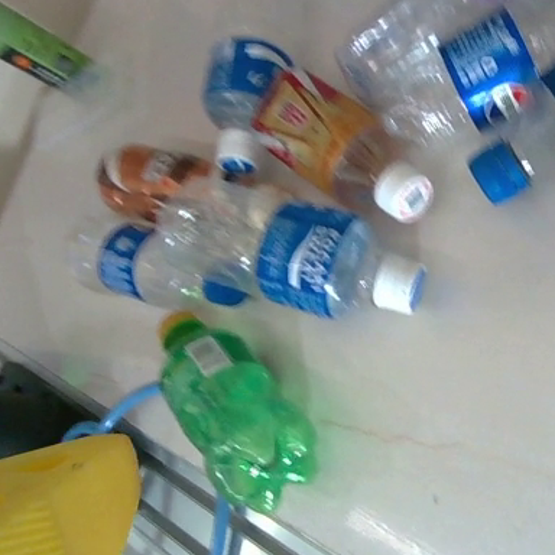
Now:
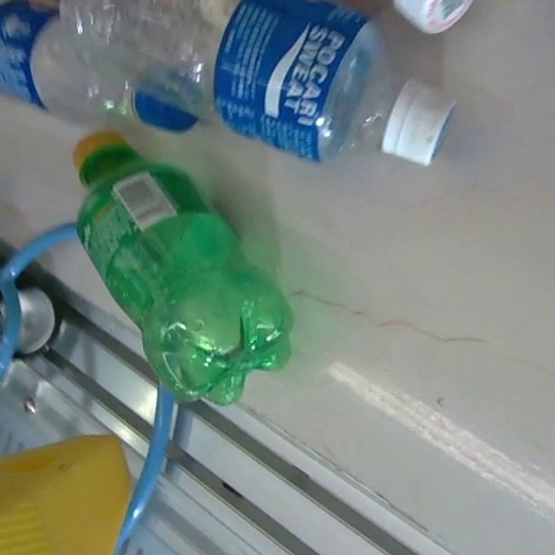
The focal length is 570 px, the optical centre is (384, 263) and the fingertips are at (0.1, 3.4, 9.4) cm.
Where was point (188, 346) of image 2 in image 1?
[236, 459]
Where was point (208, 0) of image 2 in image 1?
[253, 215]
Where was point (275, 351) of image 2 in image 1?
[304, 466]
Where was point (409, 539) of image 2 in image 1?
out of view
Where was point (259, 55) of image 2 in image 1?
[283, 247]
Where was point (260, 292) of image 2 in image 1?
[292, 419]
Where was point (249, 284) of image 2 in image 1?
[283, 412]
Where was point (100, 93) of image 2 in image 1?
[178, 283]
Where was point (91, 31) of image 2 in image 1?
[176, 241]
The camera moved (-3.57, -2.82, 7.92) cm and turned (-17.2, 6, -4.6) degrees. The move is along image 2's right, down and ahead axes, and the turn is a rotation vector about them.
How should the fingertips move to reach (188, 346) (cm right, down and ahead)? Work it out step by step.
Match in image 1: (236, 459)
Lens distortion: small
With the camera's turn undone = (236, 459) rotated by (17.2, -6, 4.6) degrees = (171, 270)
Disparity in y = 270 - 346 = -76 px
Pixels from centre = 270 - 263 = 7 px
Depth = (focal length · move down - pixels from centre · move ahead) / disparity = (570 · (-2.82) - 7 · 7.92) / (-76) = (-1607.4 - 55.44) / (-76) = -1662.84 / (-76) = 21.9 cm
Right of the camera = (x - centre x) · depth / focal length = (188 - 384) · 21.9 / 570 = -7.5 cm
Down from the camera = (y - centre y) · depth / focal length = (346 - 263) · 21.9 / 570 = 3.2 cm
From the fingertips = (right, down, depth) - fingertips = (-7.5, 3.2, 21.9) - (0.1, 3.4, 9.4) = (-7.6, -0.2, 12.5) cm
Would the fingertips close on that exact spot? no
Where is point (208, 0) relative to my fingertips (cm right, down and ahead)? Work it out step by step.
Match in image 1: (253, 215)
Lens distortion: small
With the camera's turn undone = (253, 215) rotated by (17.2, -6, 4.6) degrees = (187, 13)
Disparity in x = 187 - 208 = -21 px
Pixels from centre = 187 - 384 = -197 px
Depth = (focal length · move right - pixels from centre · move ahead) / disparity = (570 · (-3.57) - (-197) · 7.92) / (-21) = (-2034.9 - (-1560.24)) / (-21) = -474.66 / (-21) = 22.6 cm
Right of the camera = (x - centre x) · depth / focal length = (208 - 384) · 22.6 / 570 = -7.0 cm
Down from the camera = (y - centre y) · depth / focal length = (0 - 263) · 22.6 / 570 = -10.4 cm
From the fingertips = (right, down, depth) - fingertips = (-7.0, -10.4, 22.6) - (0.1, 3.4, 9.4) = (-7.1, -13.8, 13.2) cm
Would the fingertips close on that exact spot? no
